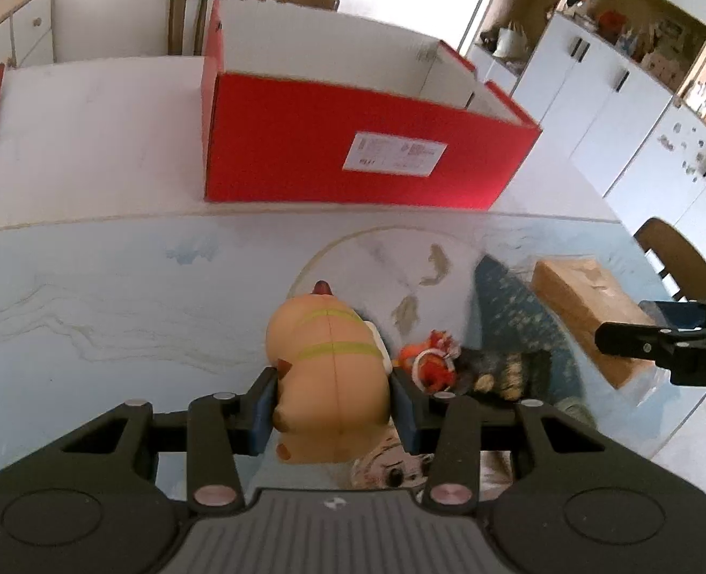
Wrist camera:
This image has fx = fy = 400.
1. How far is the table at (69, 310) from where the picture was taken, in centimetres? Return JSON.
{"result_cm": 19.9}
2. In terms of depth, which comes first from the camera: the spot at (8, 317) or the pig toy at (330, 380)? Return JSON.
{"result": "pig toy at (330, 380)"}
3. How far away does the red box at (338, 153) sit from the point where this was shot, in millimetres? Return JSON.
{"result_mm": 280}
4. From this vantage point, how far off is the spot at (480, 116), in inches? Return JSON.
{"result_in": 10.9}
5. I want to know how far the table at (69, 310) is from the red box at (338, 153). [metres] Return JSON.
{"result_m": 0.211}
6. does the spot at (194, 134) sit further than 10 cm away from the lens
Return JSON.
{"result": true}
